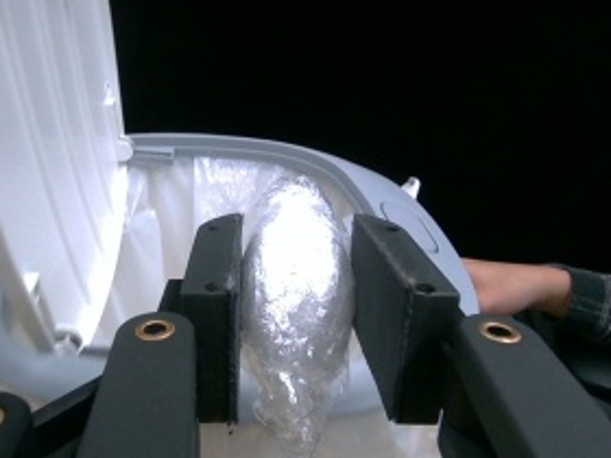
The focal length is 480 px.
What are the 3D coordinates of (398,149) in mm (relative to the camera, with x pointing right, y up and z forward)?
(251, 220, 1336)

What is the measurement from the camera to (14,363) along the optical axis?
0.136 m

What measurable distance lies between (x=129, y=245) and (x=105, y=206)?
47 millimetres

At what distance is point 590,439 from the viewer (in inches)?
2.13

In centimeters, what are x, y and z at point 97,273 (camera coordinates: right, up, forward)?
(-8.5, -1.8, 18.6)

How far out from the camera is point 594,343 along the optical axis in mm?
495

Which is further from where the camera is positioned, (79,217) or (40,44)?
(79,217)

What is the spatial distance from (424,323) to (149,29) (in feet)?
4.423

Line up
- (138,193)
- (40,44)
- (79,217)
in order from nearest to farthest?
(40,44) → (79,217) → (138,193)

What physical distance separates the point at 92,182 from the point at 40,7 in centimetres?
7.8

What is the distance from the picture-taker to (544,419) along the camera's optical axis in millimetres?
56

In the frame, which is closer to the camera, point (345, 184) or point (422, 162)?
point (345, 184)

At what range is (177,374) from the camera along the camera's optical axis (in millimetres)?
59

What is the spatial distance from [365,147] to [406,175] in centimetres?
14.6

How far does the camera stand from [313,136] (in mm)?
1336

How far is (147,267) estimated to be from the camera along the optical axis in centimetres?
27.1

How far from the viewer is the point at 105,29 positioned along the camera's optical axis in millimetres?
227

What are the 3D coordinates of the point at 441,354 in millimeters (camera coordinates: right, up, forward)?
(21, -20, 77)

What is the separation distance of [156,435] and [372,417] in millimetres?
126

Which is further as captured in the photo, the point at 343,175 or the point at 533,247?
the point at 533,247

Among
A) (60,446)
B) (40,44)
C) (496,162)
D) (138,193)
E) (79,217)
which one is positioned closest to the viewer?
(60,446)

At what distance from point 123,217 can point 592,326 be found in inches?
17.59

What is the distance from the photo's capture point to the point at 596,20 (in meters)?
1.154
